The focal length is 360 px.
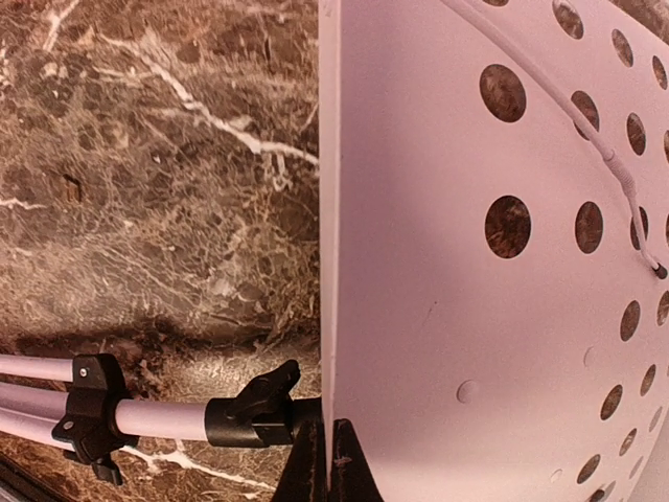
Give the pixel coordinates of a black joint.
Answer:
(256, 409)

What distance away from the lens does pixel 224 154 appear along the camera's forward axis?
19.5 centimetres

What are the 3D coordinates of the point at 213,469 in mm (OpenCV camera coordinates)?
(-78, 153, 213)

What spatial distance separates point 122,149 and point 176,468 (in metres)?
0.220

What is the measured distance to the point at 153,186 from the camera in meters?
0.193

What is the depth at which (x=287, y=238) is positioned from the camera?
7.95 inches

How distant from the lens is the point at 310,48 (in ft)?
0.631

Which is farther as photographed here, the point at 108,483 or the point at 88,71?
the point at 108,483

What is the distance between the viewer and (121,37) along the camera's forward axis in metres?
0.181

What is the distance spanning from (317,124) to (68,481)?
0.342 m

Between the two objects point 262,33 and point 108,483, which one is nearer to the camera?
point 262,33

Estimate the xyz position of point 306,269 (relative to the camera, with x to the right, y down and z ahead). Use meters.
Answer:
(-0.010, 0.010, 0.205)

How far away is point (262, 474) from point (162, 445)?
0.241ft

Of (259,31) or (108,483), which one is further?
(108,483)

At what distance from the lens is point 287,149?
0.646ft

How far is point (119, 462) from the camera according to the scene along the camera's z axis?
0.208 metres

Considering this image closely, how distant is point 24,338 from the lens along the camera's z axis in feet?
0.637

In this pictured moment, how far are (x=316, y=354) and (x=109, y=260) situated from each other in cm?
14.1
